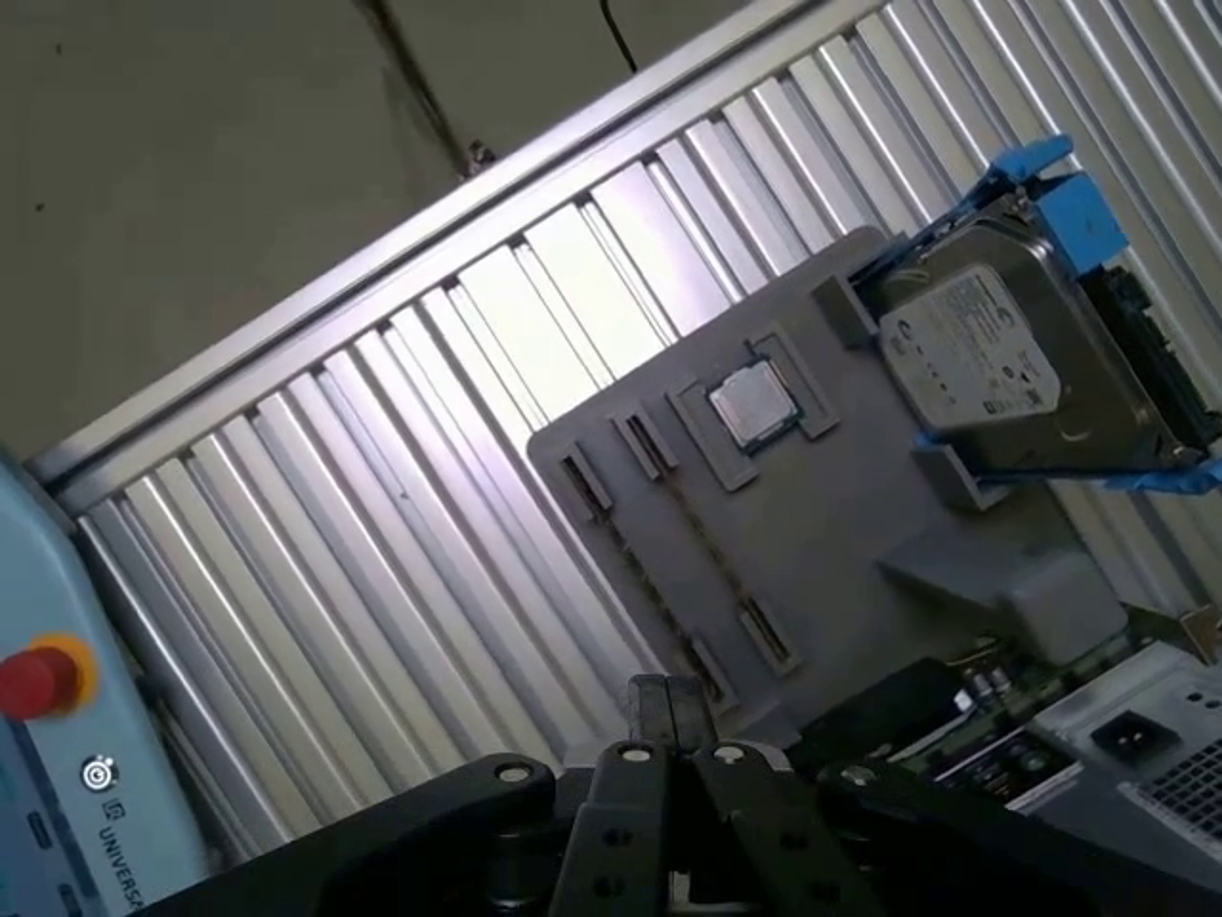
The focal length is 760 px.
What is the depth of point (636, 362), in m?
0.376
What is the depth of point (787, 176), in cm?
37.6
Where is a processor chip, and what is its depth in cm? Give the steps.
Pixel: (753, 402)
Endpoints: (734, 372), (774, 435)
Apparent size = sqrt((774 - 734)^2 + (435 - 372)^2) = 75 px
Real size ≈ 3.5 cm
Depth = focal length * real size / apparent size = 760 * 3.5 / 75 = 35.5 cm
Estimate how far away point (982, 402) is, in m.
0.304
